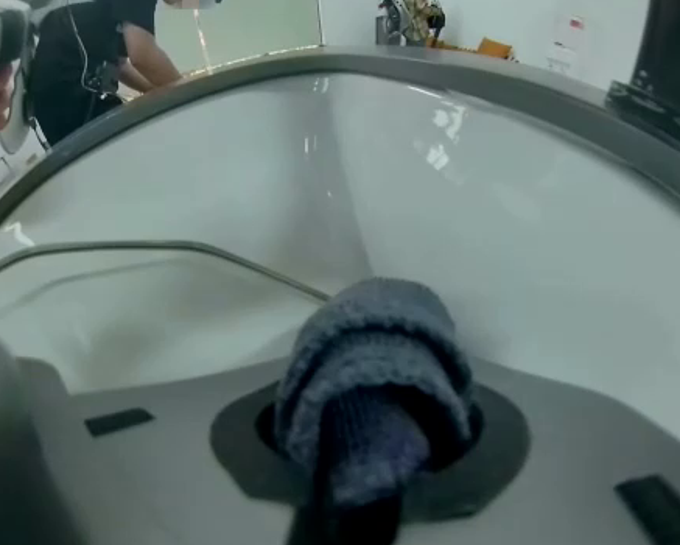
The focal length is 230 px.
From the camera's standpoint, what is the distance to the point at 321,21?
7.295ft

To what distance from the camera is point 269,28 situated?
2.163 m

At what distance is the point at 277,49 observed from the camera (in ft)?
7.984

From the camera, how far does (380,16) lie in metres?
2.157

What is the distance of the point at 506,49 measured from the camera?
1343 mm

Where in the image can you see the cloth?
(372, 386)

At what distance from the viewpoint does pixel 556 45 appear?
86.2 cm
